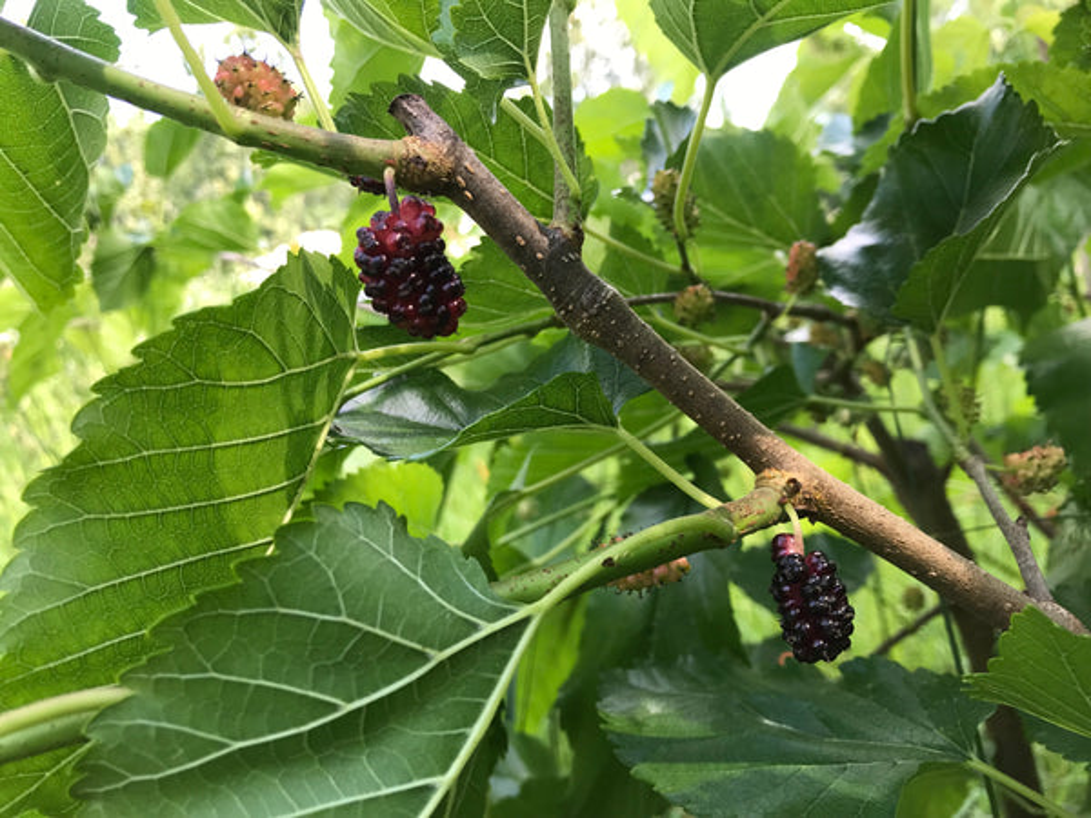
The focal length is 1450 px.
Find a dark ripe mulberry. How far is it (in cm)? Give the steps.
Location: (410, 269)
Endpoints: (386, 211), (435, 335)
Apparent size = sqrt((435 - 386)^2 + (335 - 211)^2) = 133 px
Actual size: about 2.3 cm
Depth = focal length * actual size / apparent size = 1450 * 2.3 / 133 = 25.1 cm
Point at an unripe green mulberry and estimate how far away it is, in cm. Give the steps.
Location: (668, 200)
Endpoints: (657, 171), (690, 231)
Apparent size = sqrt((690 - 657)^2 + (231 - 171)^2) = 68 px
Actual size: about 1.6 cm
Depth = focal length * actual size / apparent size = 1450 * 1.6 / 68 = 34.1 cm
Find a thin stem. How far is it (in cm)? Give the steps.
Location: (646, 548)
Endpoints: (500, 595), (777, 504)
Apparent size = sqrt((777 - 500)^2 + (595 - 504)^2) = 292 px
Actual size: about 4.8 cm
Depth = focal length * actual size / apparent size = 1450 * 4.8 / 292 = 23.8 cm
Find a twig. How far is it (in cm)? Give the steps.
Location: (908, 629)
Endpoints: (873, 653), (942, 606)
Apparent size = sqrt((942 - 873)^2 + (653 - 606)^2) = 83 px
Actual size: about 2.4 cm
Depth = focal length * actual size / apparent size = 1450 * 2.4 / 83 = 41.9 cm
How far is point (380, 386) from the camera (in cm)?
29.5
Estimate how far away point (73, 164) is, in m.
0.28
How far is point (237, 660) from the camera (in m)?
0.22
